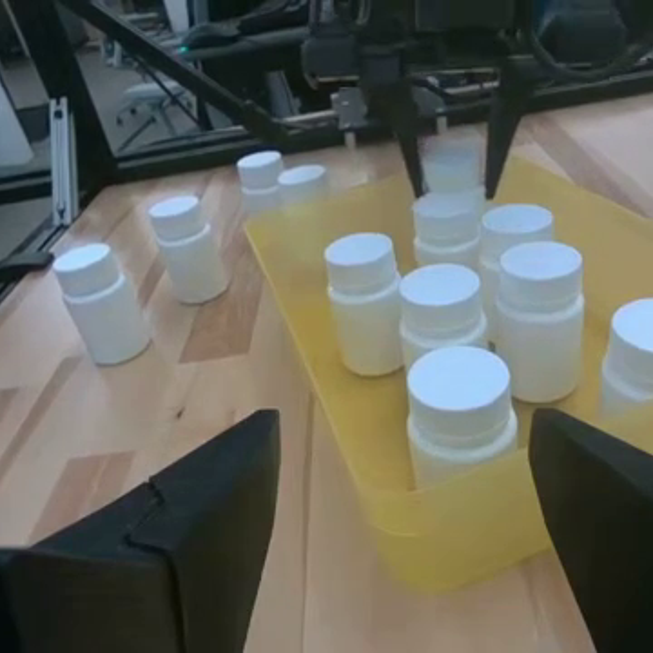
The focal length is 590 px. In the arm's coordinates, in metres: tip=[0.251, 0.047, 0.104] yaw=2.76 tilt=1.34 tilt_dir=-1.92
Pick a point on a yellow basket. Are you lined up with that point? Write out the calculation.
Yellow basket: pixel (459, 528)
Where the gripper would land, going straight down: below the picture
Error right in the picture ~ 0.013 m
Error up in the picture ~ 0.045 m
Picture right, in the arm's axes = (cos(yaw), sin(yaw)) = (cos(2.76), sin(2.76)) = (-0.928, 0.372)
Picture up, in the arm's axes = (-sin(yaw), cos(yaw)) = (-0.372, -0.928)
Move = error right * picture right + error up * picture up = 0.013 * (-0.928, 0.372) + 0.045 * (-0.372, -0.928) = (-0.029, -0.037) m
Target = tip + move = (0.251, 0.047) + (-0.029, -0.037) = (0.222, 0.010) m
Length of the move = sqrt((-0.029)**2 + (-0.037)**2) = 0.047 m
Lined up (within 0.02 m)? 0.047 >= 0.02, so no
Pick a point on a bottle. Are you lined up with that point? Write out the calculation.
Bottle: pixel (539, 289)
Where the gripper would land, going straight down: below the picture
Error right in the picture ~ 0.062 m
Error up in the picture ~ 0.140 m
Picture right, in the arm's axes = (cos(yaw), sin(yaw)) = (cos(2.76), sin(2.76)) = (-0.928, 0.372)
Picture up, in the arm's axes = (-sin(yaw), cos(yaw)) = (-0.372, -0.928)
Move = error right * picture right + error up * picture up = 0.062 * (-0.928, 0.372) + 0.140 * (-0.372, -0.928) = (-0.110, -0.107) m
Target = tip + move = (0.251, 0.047) + (-0.110, -0.107) = (0.141, -0.060) m
Length of the move = sqrt((-0.110)**2 + (-0.107)**2) = 0.153 m
Lined up (within 0.02 m)? 0.153 >= 0.02, so no
